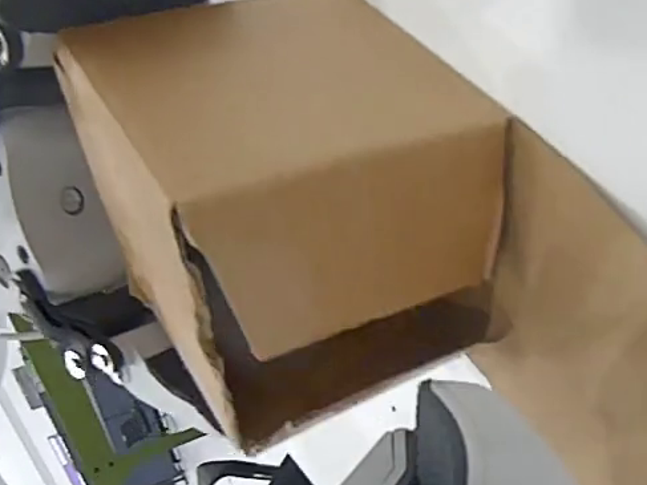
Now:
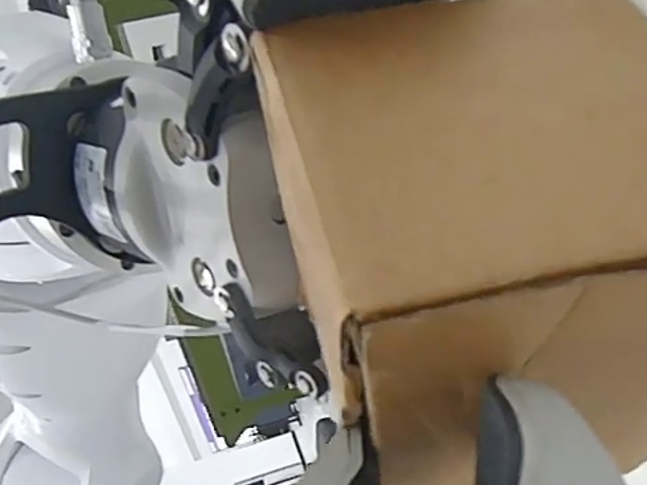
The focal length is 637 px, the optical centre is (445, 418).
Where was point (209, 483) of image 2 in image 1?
out of view
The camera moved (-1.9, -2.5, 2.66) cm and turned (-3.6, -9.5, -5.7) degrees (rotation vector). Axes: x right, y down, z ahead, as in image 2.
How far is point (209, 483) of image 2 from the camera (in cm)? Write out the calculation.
In image 1: out of view, so can't triangulate
Estimated depth: about 593.9 cm
